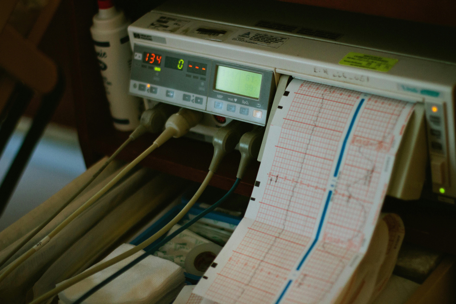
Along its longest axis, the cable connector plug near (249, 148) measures 0.068 m.
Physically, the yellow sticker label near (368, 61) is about 0.059 m in length.
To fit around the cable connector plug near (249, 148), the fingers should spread 0.026 m.
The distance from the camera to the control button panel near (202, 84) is 0.700 m.
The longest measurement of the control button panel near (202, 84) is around 0.175 m.
